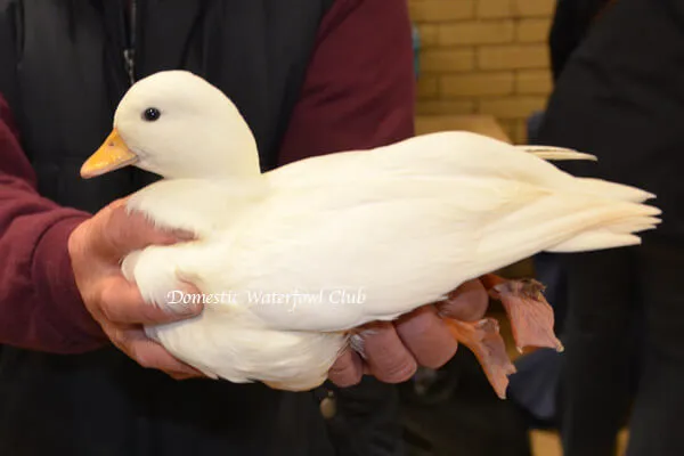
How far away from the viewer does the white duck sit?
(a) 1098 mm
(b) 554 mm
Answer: b
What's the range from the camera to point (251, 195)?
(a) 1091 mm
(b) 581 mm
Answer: b
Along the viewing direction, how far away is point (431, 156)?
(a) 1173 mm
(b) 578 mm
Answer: b
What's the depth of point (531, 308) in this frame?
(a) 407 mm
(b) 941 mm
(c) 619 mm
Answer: c
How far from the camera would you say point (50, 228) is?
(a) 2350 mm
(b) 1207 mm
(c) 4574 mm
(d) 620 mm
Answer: d
